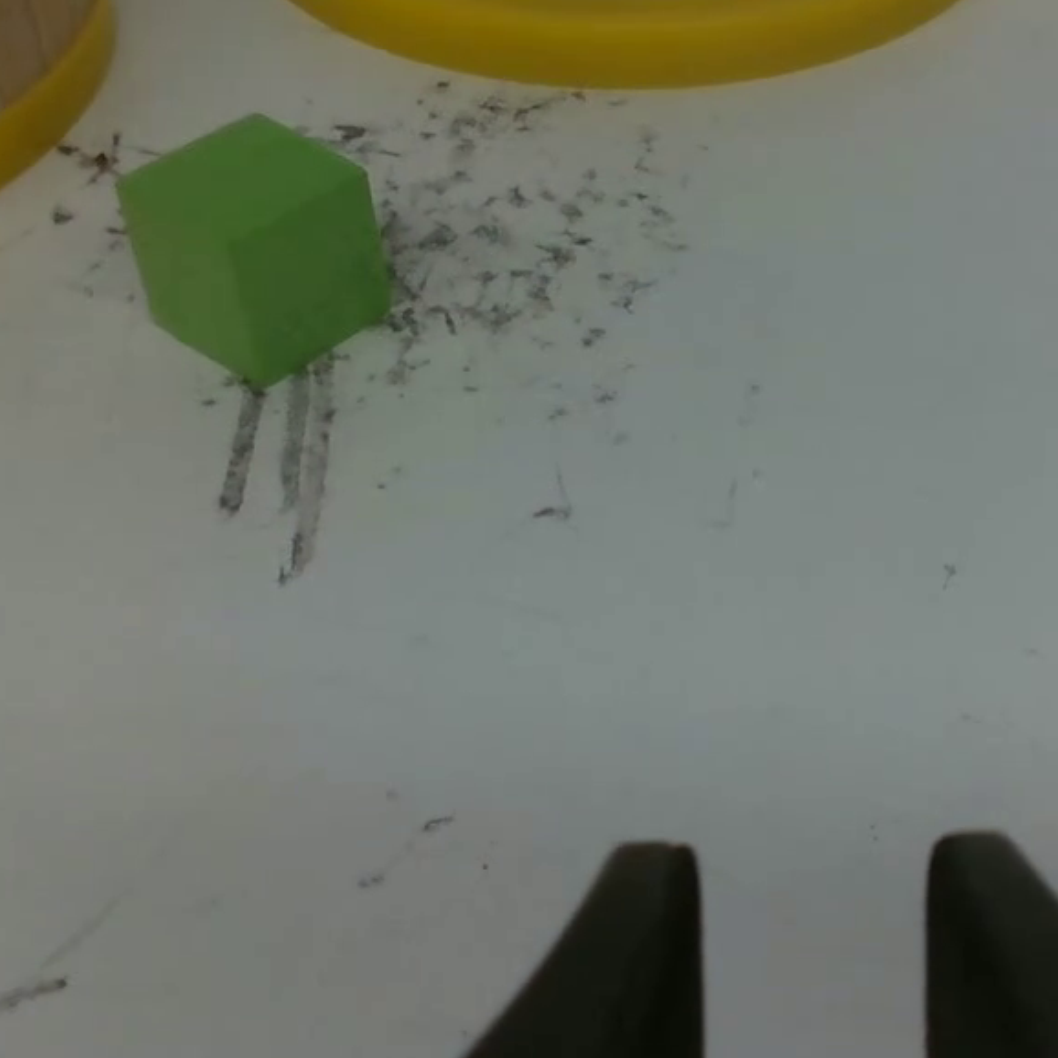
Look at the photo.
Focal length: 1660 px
width across the green block near 248,213 (m)	0.05
